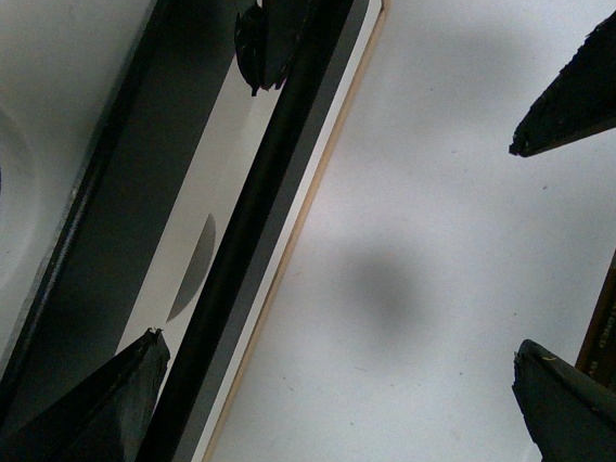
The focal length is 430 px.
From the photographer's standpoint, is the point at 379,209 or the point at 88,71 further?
the point at 379,209

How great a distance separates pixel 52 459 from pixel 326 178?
0.689 ft

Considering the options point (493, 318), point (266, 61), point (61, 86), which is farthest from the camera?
point (493, 318)

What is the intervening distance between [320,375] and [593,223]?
16.2 cm

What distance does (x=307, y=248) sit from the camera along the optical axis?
25.1 centimetres

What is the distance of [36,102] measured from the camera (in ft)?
0.229

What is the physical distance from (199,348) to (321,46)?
66 mm

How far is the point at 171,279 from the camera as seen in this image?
12.7 centimetres

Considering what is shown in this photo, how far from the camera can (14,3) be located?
0.061m

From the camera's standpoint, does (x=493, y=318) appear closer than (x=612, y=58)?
No

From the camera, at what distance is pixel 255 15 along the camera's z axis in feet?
0.320

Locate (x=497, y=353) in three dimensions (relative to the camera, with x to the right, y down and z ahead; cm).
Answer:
(9.7, 6.3, 22.2)

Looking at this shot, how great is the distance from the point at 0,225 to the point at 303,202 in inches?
7.04

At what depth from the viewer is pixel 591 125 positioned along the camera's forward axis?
9.7 cm

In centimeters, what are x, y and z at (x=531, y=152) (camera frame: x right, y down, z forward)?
(5.9, -2.1, 11.7)

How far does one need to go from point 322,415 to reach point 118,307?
16.6 centimetres

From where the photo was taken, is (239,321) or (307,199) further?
(307,199)

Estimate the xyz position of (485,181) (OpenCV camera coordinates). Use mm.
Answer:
(95, -26, 236)

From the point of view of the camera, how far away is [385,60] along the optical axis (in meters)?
0.257

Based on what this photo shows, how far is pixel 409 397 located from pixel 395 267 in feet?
0.228

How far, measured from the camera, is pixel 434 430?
0.223m

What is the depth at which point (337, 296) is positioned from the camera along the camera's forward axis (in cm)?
24.3

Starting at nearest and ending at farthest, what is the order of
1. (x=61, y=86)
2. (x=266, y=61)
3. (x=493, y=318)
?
(x=61, y=86), (x=266, y=61), (x=493, y=318)
